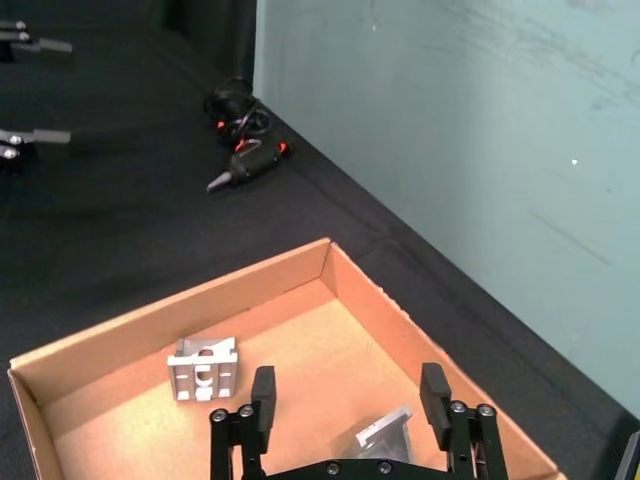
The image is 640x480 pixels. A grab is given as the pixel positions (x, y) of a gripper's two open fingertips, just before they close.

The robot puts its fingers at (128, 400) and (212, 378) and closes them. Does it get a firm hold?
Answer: No

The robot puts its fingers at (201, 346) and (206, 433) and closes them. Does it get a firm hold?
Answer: Yes

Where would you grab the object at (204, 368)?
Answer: [[125, 393], [271, 379]]

